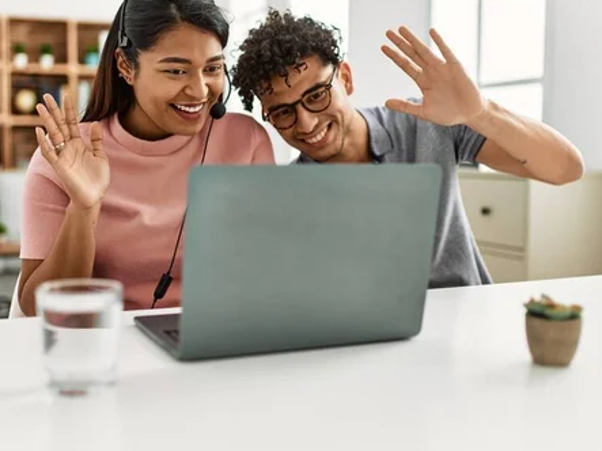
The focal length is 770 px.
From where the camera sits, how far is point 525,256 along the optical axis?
2.65m

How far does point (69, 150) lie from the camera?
122cm

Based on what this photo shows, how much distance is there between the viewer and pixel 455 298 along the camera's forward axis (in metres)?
1.20

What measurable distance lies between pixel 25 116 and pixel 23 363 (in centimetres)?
546

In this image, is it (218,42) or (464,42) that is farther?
(464,42)

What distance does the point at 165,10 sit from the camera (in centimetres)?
144

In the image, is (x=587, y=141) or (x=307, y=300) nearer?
(x=307, y=300)

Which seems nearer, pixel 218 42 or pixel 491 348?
pixel 491 348

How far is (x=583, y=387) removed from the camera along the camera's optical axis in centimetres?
76

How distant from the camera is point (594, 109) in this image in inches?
111

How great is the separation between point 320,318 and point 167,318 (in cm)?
24

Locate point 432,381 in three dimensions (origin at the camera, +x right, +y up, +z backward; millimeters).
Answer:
(132, -156, -777)

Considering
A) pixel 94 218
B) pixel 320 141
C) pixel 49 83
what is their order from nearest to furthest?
pixel 94 218 < pixel 320 141 < pixel 49 83

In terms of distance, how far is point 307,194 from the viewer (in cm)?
79

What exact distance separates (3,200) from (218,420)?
14.8 ft

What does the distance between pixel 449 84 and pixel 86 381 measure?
88 centimetres

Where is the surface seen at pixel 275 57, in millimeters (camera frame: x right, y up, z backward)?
(-49, 320, -1455)

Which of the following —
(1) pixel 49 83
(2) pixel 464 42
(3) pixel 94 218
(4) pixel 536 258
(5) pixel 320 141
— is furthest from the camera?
(1) pixel 49 83

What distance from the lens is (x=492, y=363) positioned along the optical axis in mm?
843

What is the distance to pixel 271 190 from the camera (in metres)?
0.77

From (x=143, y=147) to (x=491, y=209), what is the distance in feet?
5.33

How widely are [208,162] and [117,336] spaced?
2.83 feet

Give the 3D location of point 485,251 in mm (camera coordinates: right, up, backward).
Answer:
(673, -96, -2811)
